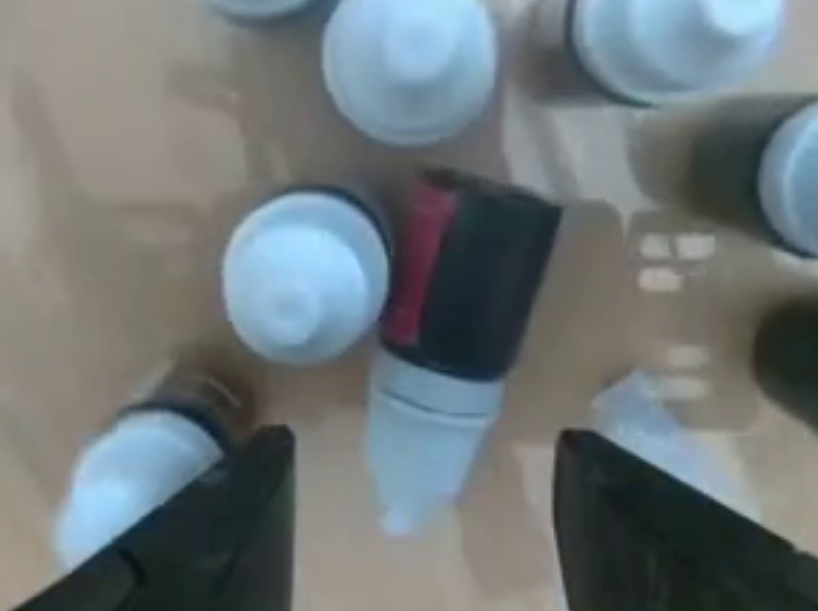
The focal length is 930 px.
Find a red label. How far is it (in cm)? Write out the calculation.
Pixel: (434, 202)
Opposite edges: (394, 341), (438, 187)
Size in the image = √((438 − 394)² + (341 − 187)²) = 160 px
Physical size ≈ 1.9 cm
Distance = focal length × physical size / size in the image = 930 × 1.9 / 160 = 11.0 cm
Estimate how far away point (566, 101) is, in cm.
12.7
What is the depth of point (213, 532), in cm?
7.4
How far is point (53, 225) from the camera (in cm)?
13.5
